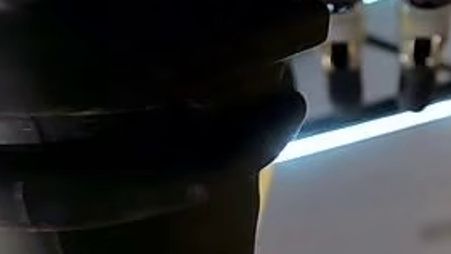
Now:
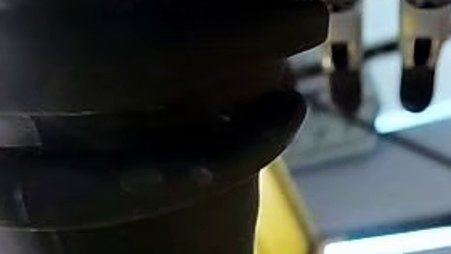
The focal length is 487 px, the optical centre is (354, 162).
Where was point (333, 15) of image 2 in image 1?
on the gripper
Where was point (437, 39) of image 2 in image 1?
on the gripper
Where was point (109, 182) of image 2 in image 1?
on the gripper
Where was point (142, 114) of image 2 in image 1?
on the gripper
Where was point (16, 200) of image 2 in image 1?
on the gripper
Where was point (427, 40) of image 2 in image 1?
on the gripper
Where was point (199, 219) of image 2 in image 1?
on the gripper
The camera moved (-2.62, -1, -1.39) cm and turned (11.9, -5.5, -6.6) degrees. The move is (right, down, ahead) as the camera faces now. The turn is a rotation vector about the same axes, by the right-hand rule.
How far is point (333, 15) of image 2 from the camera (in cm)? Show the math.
Match in image 1: it moves with the camera, so can't triangulate
Estimated depth ≈ 14.3 cm
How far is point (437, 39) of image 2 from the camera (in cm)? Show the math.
Match in image 1: it moves with the camera, so can't triangulate
Estimated depth ≈ 17.2 cm
